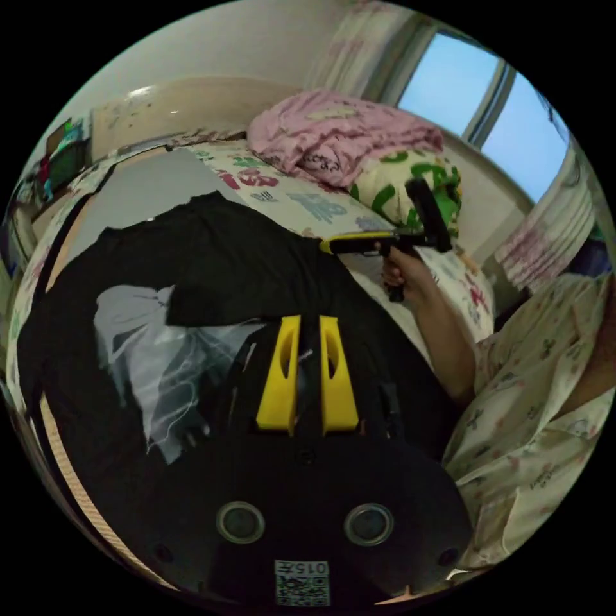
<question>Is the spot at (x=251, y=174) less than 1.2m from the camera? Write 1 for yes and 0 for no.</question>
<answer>1</answer>
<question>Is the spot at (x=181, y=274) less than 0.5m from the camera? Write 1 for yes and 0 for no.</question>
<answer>1</answer>
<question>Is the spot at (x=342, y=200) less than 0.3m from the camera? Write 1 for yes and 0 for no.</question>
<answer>0</answer>
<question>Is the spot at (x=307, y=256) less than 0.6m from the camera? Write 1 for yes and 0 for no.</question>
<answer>1</answer>
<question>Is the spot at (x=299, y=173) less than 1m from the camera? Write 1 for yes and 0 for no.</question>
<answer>1</answer>
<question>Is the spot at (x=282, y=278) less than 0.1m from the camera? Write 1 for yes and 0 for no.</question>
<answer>0</answer>
